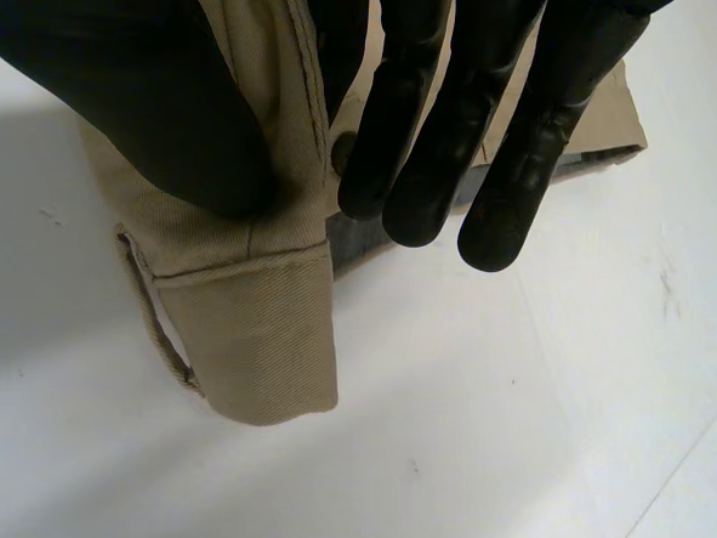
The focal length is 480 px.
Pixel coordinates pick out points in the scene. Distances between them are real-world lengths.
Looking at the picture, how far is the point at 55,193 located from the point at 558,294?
0.257m

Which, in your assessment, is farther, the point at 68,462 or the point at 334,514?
the point at 334,514

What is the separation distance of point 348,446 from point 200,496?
0.196 ft

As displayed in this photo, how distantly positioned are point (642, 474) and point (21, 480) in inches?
13.12

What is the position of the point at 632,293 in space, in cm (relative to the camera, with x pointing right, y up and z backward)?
(18.7, -1.6, -33.0)

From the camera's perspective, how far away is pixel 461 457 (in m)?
0.226

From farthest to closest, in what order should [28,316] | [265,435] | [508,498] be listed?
[508,498], [265,435], [28,316]

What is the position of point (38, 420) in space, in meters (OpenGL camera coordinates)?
(-0.094, -0.044, -0.137)

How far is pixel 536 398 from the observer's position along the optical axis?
0.855ft

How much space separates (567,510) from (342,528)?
14.5cm

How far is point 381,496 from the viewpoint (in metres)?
0.199

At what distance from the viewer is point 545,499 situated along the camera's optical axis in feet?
0.836

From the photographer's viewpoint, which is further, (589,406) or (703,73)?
(703,73)

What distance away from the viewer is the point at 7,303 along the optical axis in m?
0.136

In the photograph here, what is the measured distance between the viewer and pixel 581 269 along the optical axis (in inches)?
11.81

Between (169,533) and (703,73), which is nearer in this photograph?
(169,533)

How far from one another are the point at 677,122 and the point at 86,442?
18.80 inches

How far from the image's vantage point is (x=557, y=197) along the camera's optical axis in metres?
0.296

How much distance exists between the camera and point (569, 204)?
302 millimetres

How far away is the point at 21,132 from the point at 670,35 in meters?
0.505

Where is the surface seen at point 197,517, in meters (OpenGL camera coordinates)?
(-0.054, -0.083, -0.158)

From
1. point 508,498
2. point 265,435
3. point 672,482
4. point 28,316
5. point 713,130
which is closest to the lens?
point 28,316

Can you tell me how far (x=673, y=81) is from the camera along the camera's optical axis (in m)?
0.416
